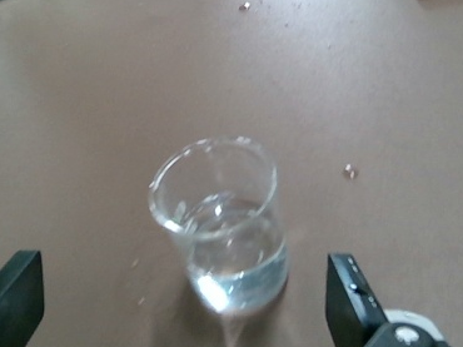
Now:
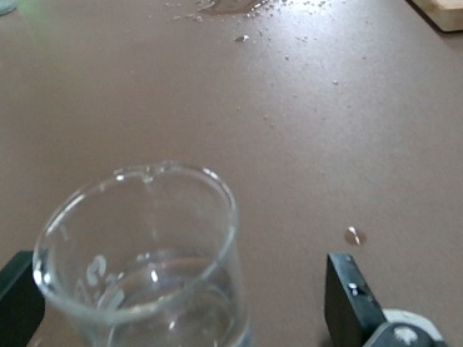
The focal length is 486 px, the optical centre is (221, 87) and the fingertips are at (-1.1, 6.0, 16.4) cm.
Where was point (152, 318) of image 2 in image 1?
[216, 240]
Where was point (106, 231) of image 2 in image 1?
[185, 185]
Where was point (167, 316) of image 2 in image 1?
[224, 239]
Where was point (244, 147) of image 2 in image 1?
[260, 108]
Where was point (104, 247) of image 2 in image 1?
[184, 195]
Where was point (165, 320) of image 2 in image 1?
[226, 241]
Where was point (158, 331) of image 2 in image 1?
[221, 247]
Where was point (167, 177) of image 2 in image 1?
[219, 147]
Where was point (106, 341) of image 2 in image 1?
[190, 249]
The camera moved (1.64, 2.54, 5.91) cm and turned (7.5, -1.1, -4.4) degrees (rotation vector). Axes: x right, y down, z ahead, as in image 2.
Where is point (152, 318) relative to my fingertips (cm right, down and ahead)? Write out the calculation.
In image 1: (216, 240)
Lens distortion: small
With the camera's turn undone = (216, 240) rotated by (-7.5, 1.1, 4.4) degrees = (210, 313)
Shift in x = 210 - 152 = 58 px
Pixels from centre = 210 - 221 = -11 px
Depth = (focal length * move right - pixels from centre * move ahead) / shift = (486 * 1.64 - (-11) * 5.91) / 58 = (797.04 - (-65.01)) / 58 = 862.05 / 58 = 14.9 cm
Right of the camera = (x - centre x) * depth / focal length = (152 - 221) * 14.9 / 486 = -2.1 cm
Down from the camera = (y - centre y) * depth / focal length = (318 - 87) * 14.9 / 486 = 7.1 cm
From the fingertips = (right, down, depth) - fingertips = (-2.1, 7.1, 14.9) - (-1.1, 6.0, 16.4) = (-1.0, 1.1, -1.5) cm
Between the fingers? yes
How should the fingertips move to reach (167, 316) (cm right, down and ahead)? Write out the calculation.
In image 1: (224, 239)
Lens distortion: small
With the camera's turn undone = (224, 239) rotated by (-7.5, 1.1, 4.4) degrees = (219, 312)
Shift in x = 219 - 167 = 52 px
Pixels from centre = 219 - 221 = -2 px
Depth = (focal length * move right - pixels from centre * move ahead) / shift = (486 * 1.64 - (-2) * 5.91) / 52 = (797.04 - (-11.82)) / 52 = 808.86 / 52 = 15.6 cm
Right of the camera = (x - centre x) * depth / focal length = (167 - 221) * 15.6 / 486 = -1.7 cm
Down from the camera = (y - centre y) * depth / focal length = (316 - 87) * 15.6 / 486 = 7.4 cm
From the fingertips = (right, down, depth) - fingertips = (-1.7, 7.4, 15.6) - (-1.1, 6.0, 16.4) = (-0.6, 1.4, -0.8) cm
Between the fingers? maybe
